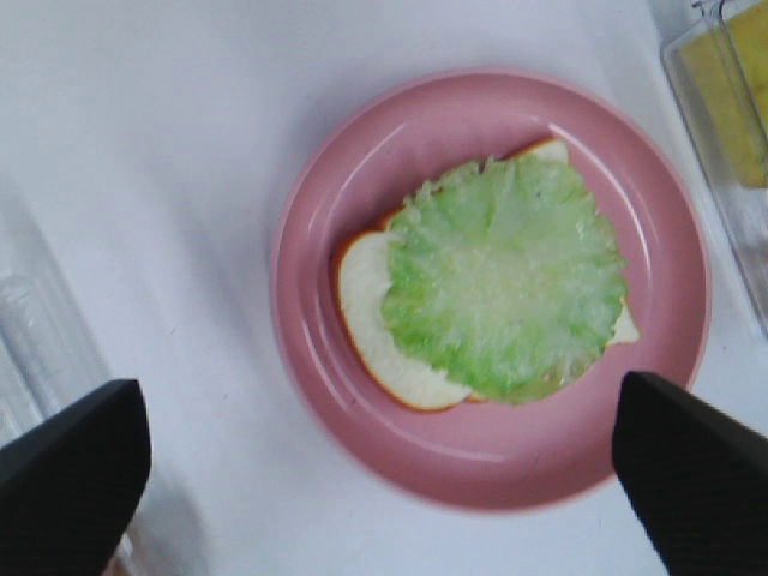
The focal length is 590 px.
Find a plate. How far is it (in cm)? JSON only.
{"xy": [489, 455], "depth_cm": 29.3}
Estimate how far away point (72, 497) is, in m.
0.093
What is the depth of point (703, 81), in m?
0.294
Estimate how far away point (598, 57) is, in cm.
31.0
